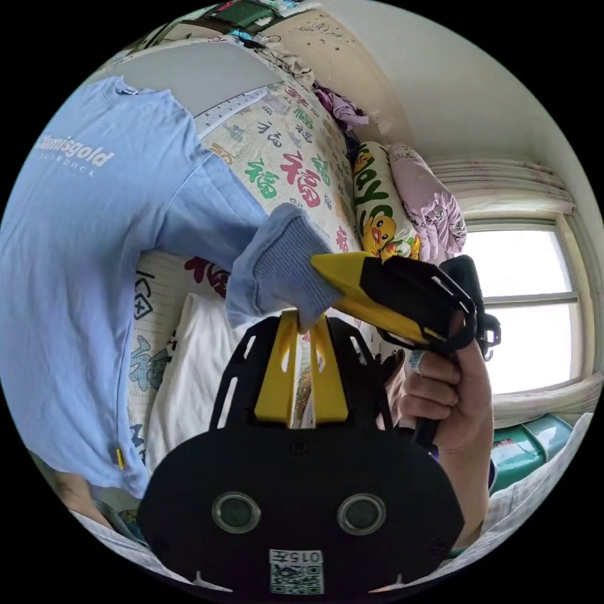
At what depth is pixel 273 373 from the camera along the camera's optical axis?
0.254 ft

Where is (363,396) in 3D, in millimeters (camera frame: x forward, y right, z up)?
(67, 25, -37)

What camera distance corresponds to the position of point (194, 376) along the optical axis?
231 millimetres

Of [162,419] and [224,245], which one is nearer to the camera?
[162,419]

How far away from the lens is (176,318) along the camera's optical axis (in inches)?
9.95

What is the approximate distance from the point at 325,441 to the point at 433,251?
130.6 centimetres

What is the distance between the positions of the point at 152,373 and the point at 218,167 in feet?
1.39

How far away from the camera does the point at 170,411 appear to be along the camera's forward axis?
19.2cm

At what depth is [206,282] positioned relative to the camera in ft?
0.98

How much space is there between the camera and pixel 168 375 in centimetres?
21.1

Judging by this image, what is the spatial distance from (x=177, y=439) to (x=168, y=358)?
0.13m

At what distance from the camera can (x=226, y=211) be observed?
0.32m

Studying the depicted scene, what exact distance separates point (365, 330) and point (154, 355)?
980 mm

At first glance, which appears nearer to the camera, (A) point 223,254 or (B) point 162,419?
(B) point 162,419

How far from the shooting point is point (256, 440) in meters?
0.05

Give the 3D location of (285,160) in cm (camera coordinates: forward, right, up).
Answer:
(47.7, -6.5, 50.5)

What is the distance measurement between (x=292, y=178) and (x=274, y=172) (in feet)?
0.30

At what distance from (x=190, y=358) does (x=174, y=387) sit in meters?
0.05

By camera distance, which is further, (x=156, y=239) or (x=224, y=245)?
(x=224, y=245)

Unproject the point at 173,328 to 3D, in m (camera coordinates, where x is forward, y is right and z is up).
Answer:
(0.248, -0.218, -0.033)

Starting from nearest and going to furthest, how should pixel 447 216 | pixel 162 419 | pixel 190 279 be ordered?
pixel 162 419, pixel 190 279, pixel 447 216

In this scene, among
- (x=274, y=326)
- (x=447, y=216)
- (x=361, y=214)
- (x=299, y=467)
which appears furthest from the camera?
(x=361, y=214)

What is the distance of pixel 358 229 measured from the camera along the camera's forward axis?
0.97m
